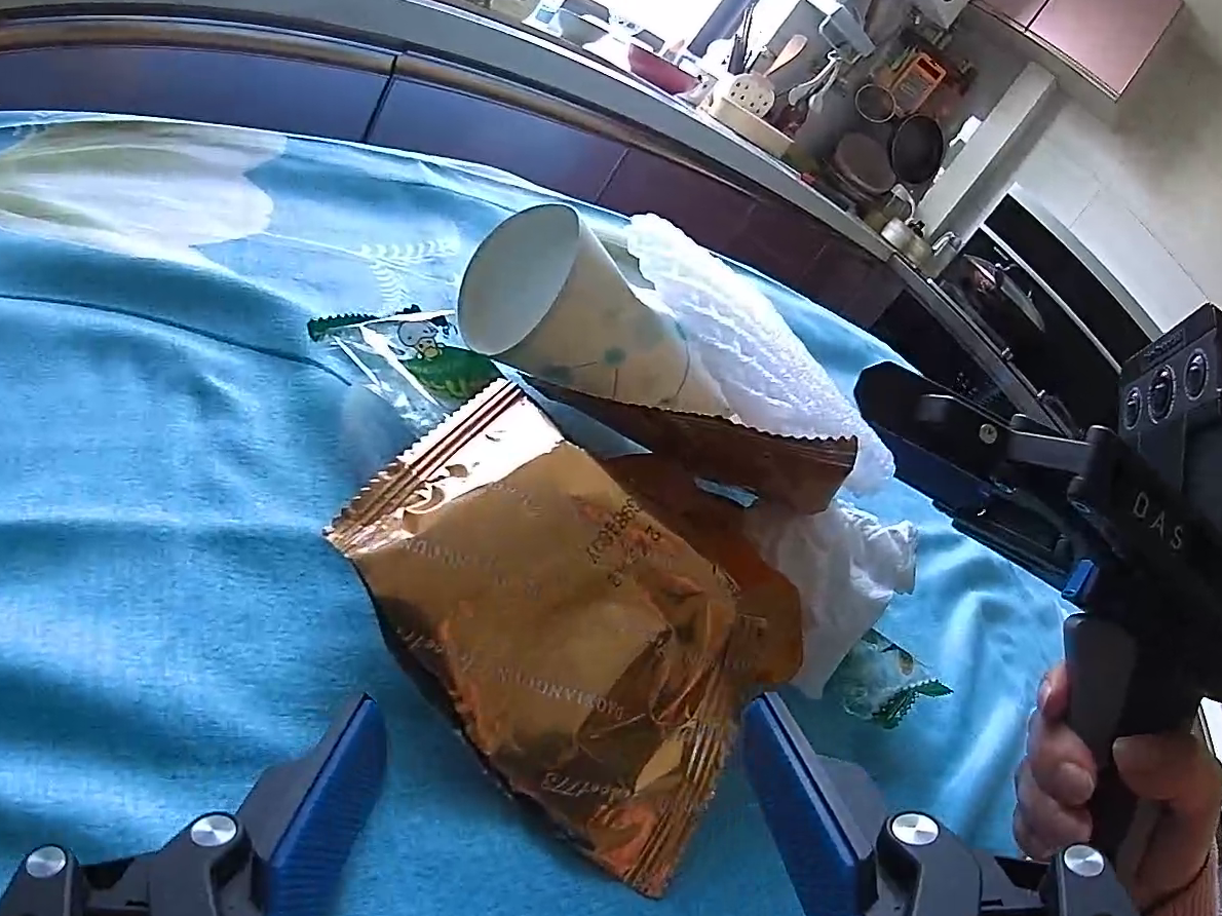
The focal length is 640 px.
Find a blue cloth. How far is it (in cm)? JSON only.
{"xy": [46, 459], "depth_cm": 11.1}
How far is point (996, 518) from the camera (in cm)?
20.6
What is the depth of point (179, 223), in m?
0.18
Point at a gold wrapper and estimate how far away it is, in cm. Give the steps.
Position in the image: (595, 654)
Opposite edges: (470, 739), (662, 520)
Size in the image = sqrt((662 - 470)^2 + (739 - 520)^2) = 291 px
Physical size ≈ 6.2 cm
Depth = focal length * physical size / size in the image = 640 * 6.2 / 291 = 13.6 cm
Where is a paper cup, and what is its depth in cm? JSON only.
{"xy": [548, 302], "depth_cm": 16.6}
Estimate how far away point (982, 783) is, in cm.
21.7
